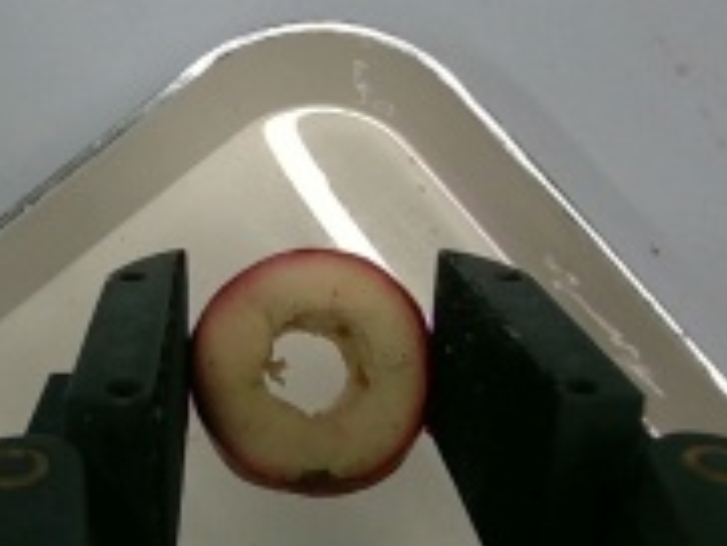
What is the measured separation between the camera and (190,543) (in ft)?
0.479

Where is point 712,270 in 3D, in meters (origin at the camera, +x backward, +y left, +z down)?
(-0.157, -0.058, 0.000)

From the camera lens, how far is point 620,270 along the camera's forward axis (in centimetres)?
13.7

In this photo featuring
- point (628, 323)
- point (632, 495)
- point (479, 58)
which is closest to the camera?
point (632, 495)

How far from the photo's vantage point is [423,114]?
15.0cm

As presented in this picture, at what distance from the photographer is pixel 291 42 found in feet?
0.471

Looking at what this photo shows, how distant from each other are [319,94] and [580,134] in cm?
4.6

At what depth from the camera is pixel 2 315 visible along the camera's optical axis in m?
0.151

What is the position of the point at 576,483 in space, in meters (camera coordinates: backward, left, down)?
(-0.073, -0.017, 0.017)

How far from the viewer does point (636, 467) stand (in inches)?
2.87

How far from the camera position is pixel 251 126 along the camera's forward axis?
15.7 cm

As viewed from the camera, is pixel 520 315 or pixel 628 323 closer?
pixel 520 315

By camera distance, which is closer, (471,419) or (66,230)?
(471,419)

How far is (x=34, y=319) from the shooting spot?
15.2 centimetres

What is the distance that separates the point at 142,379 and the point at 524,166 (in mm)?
85

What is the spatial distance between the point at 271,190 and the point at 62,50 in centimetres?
5.0

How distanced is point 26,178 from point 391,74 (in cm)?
7.1

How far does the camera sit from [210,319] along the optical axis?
0.085 metres

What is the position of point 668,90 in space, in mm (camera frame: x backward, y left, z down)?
(-161, -53, -32)

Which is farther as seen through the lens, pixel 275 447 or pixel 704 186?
pixel 704 186

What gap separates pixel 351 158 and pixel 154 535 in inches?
3.81

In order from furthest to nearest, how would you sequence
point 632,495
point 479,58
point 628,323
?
1. point 479,58
2. point 628,323
3. point 632,495
